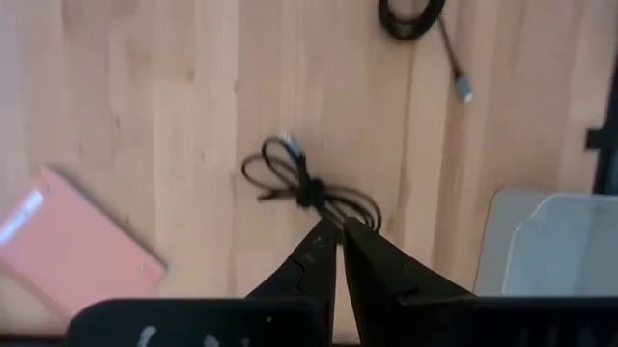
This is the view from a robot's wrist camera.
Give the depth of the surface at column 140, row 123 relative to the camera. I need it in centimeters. 34.8 cm
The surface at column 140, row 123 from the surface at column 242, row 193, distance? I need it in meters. 0.138 m
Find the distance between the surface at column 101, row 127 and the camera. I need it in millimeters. 348 mm
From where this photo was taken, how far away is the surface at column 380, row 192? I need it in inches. 14.2 in
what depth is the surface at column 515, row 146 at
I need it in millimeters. 357 mm
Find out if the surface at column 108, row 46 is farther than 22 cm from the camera yes
